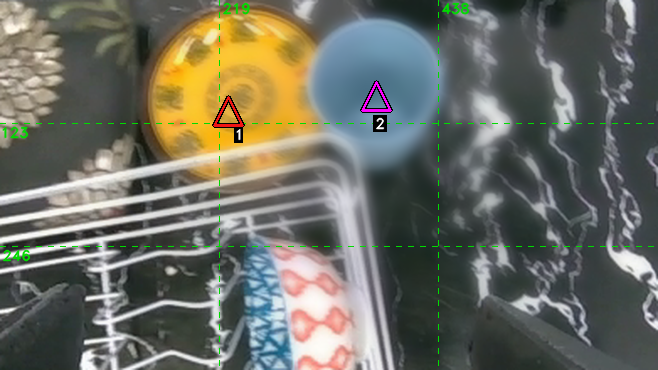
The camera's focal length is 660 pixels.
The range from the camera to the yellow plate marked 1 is 20 inches.
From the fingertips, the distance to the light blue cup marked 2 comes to 14 inches.
